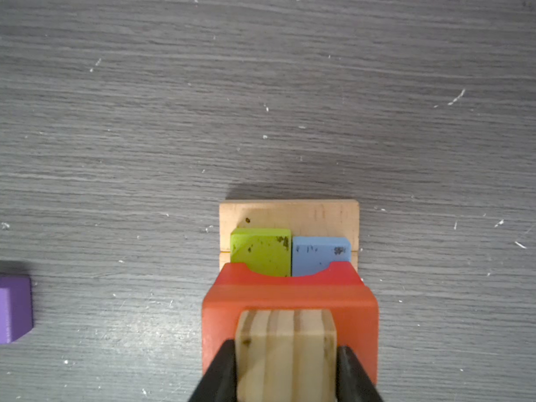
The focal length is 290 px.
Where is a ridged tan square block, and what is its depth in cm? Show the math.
Position in the image: (286, 341)
Opposite edges: (236, 372), (335, 372)
Apparent size = 335 - 236 = 99 px
Physical size ~ 2.8 cm
Distance from the camera = focal length * physical size / apparent size = 290 * 2.8 / 99 = 8.2 cm
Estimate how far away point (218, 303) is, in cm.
10.0
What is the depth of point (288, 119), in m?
0.164
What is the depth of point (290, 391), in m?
0.083
